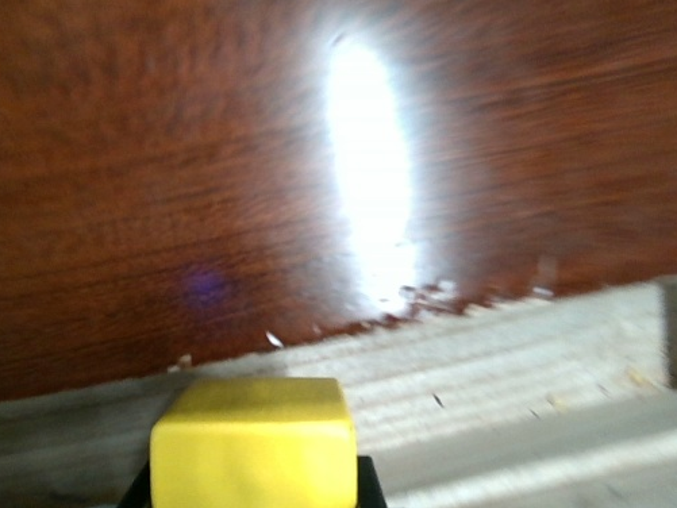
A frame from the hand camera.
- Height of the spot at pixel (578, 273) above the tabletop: 0.000 metres
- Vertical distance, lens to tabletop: 0.119 metres
